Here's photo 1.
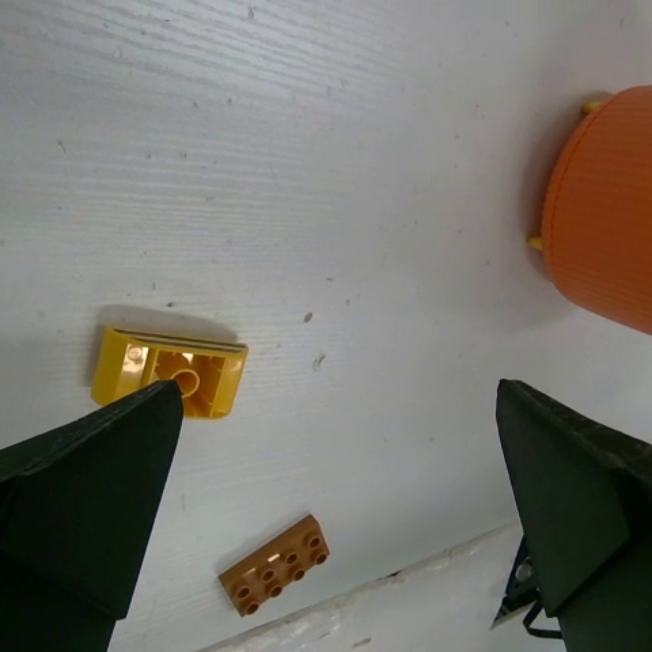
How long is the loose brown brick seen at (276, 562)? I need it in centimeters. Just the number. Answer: 6.2
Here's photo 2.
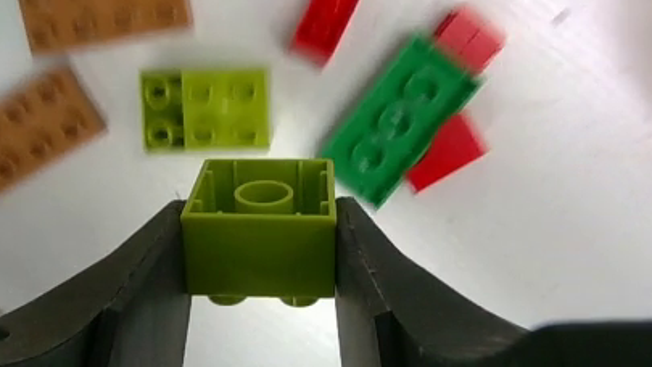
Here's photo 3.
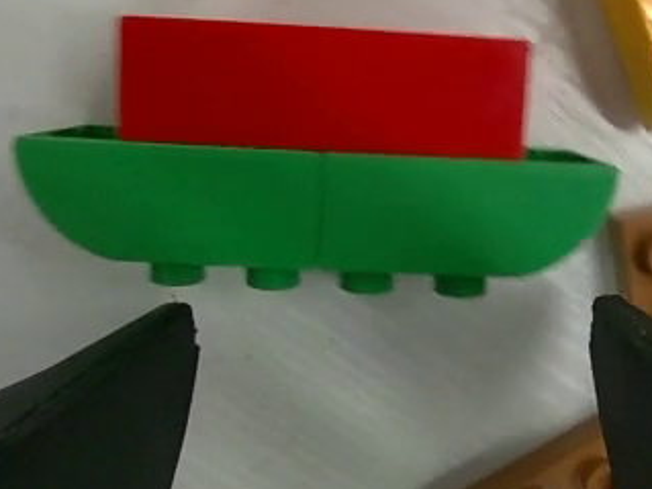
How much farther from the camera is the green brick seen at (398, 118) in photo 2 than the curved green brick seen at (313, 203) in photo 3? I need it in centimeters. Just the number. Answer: 11.4
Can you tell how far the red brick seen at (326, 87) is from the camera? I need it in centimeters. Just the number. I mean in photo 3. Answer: 12.4
